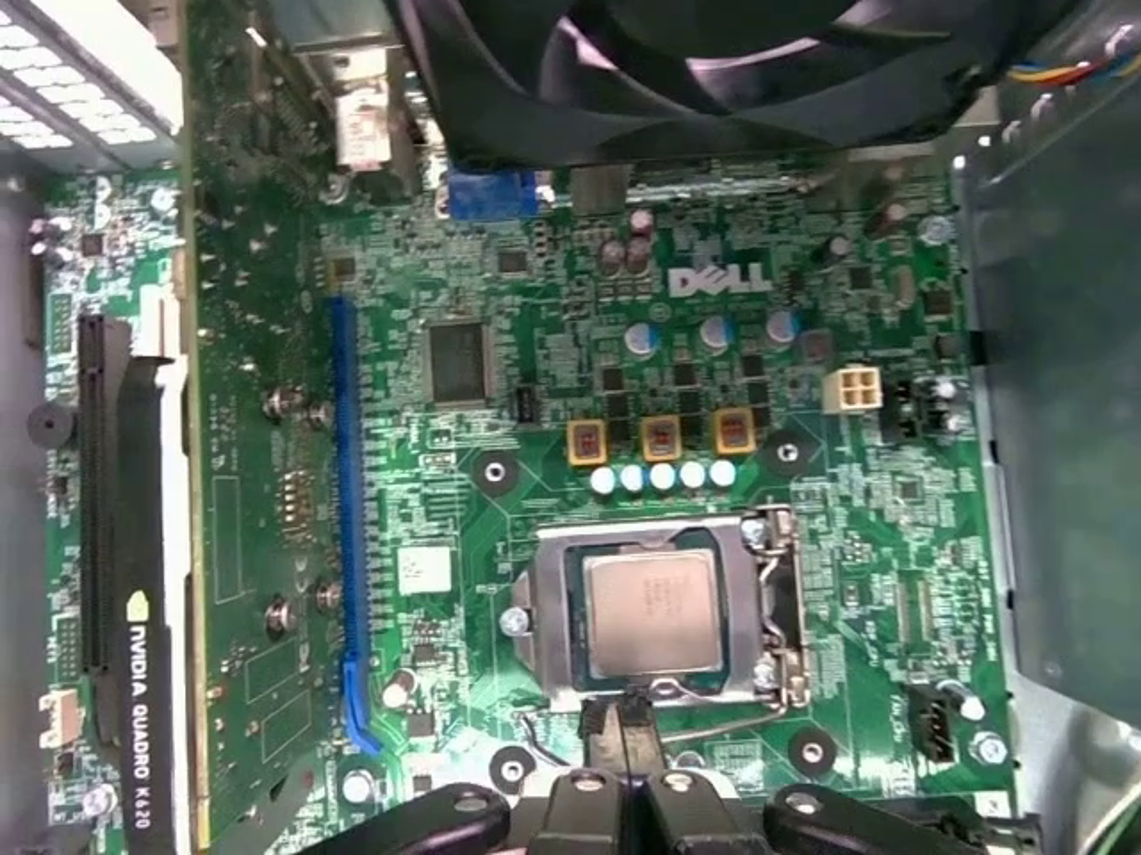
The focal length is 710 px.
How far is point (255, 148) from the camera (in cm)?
13.8
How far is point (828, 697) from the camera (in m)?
0.18
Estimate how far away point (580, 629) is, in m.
0.17
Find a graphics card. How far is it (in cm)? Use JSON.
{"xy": [136, 588], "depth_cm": 11.2}
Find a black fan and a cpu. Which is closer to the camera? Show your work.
Black fan: at (714, 73), depth: about 12.1 cm
Cpu: at (651, 610), depth: about 17.3 cm
Depths: 12.1 < 17.3
Answer: black fan
